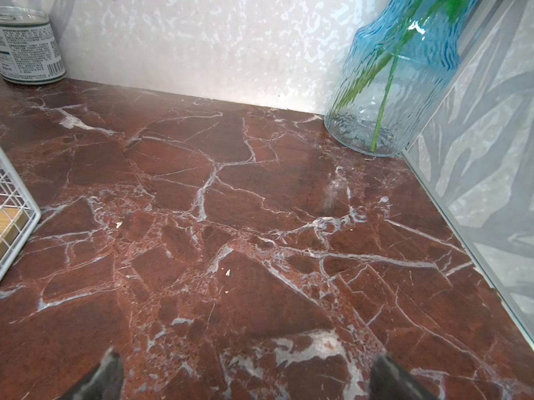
In the camera picture, the jaws need to travel toward the small tin near (18, 32) by going up.
The forward offset of the small tin near (18, 32) from the gripper's fingertips along the tool axis is 289 millimeters.
To line up with the small tin near (18, 32), the gripper must shift left.
